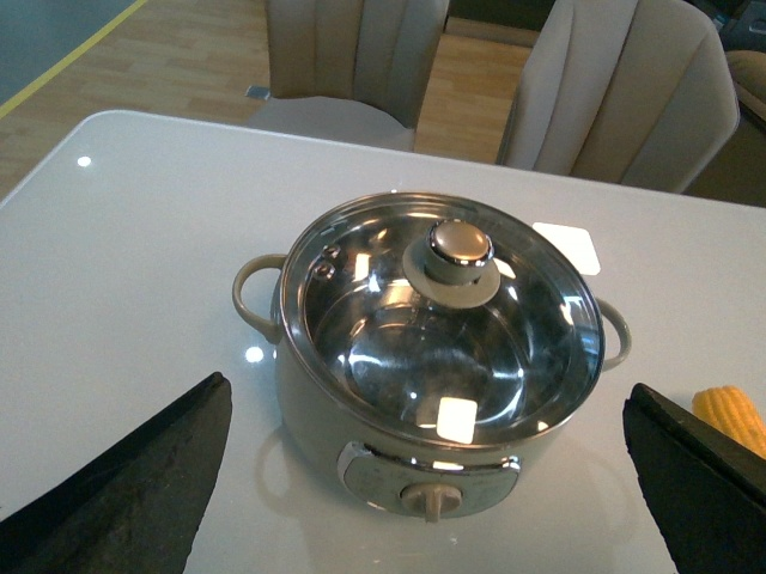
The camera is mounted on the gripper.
**Question:** Figure out the distance from the fingertips to the lid knob at (461, 246).
1) 39 cm
2) 12 cm
3) 21 cm
4) 72 cm
**Answer:** 3)

